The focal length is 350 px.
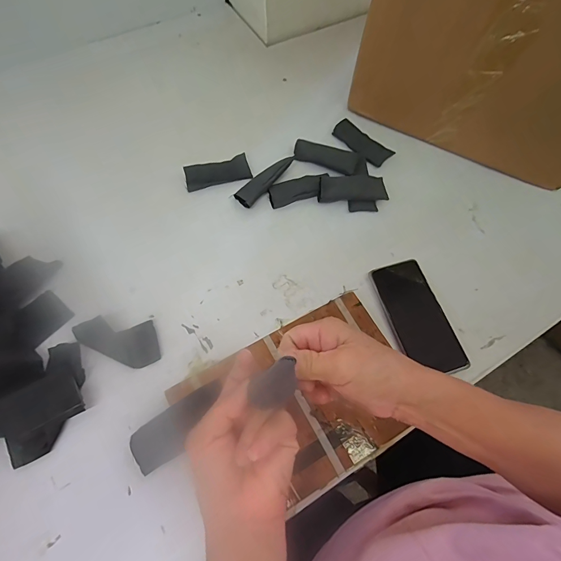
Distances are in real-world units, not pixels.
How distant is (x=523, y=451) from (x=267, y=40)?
782mm

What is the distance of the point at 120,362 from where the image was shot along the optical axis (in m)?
0.445

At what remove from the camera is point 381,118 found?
0.614 m

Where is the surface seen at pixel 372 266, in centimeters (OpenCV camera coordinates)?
(13.4, -2.1, 51.5)

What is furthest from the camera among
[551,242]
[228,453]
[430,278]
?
[551,242]

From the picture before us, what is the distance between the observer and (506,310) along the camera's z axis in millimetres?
505

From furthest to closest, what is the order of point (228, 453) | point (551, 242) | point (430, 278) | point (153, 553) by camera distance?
point (551, 242)
point (430, 278)
point (153, 553)
point (228, 453)

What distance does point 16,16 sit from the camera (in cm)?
69.8

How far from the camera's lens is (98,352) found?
44.9cm

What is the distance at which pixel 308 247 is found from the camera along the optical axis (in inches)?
20.71

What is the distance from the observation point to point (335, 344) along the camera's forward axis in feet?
0.893

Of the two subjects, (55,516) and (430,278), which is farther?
(430,278)

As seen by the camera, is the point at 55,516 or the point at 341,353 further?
the point at 55,516

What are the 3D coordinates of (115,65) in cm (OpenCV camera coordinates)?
(-32.8, -42.8, 70.1)

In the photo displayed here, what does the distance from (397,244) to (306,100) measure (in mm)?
318

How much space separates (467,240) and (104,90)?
0.705 meters

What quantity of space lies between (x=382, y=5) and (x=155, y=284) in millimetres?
499

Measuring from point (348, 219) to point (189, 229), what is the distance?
0.797 feet

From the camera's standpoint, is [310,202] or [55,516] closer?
[55,516]

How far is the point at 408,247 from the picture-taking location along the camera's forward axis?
53.0cm

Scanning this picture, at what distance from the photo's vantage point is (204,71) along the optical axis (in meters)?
0.678

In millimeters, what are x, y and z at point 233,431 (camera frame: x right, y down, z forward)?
(-32, 105, 244)

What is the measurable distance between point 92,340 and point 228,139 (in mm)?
386
